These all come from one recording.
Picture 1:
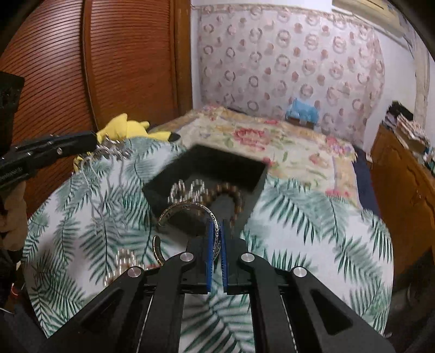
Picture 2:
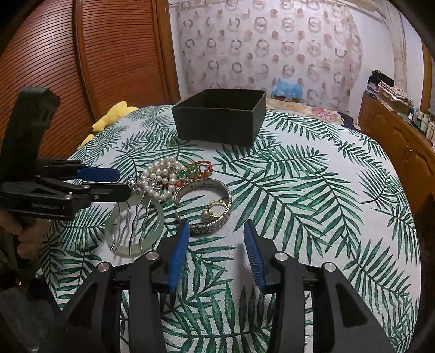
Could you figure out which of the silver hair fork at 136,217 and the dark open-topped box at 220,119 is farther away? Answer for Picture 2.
the dark open-topped box
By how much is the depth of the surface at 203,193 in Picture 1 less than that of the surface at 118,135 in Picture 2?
2.9 inches
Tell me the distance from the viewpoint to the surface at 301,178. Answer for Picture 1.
28.4 inches
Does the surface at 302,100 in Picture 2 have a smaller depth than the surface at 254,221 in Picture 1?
no
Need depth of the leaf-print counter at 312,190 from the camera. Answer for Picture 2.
6.6 inches
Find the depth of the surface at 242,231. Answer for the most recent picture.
5.7 inches
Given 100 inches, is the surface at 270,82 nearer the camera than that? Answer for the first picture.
yes
